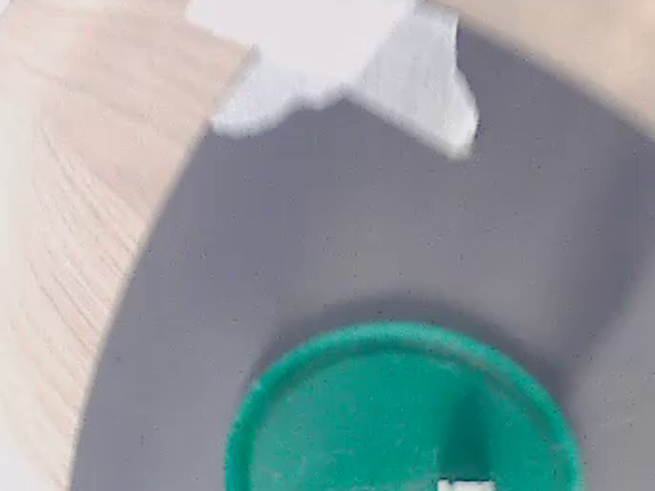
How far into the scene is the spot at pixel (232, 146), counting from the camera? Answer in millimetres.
136
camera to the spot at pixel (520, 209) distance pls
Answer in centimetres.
11.5
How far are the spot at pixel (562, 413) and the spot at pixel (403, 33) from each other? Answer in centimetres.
10.0
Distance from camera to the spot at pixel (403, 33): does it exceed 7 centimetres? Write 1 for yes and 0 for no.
1
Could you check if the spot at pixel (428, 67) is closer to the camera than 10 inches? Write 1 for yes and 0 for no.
1
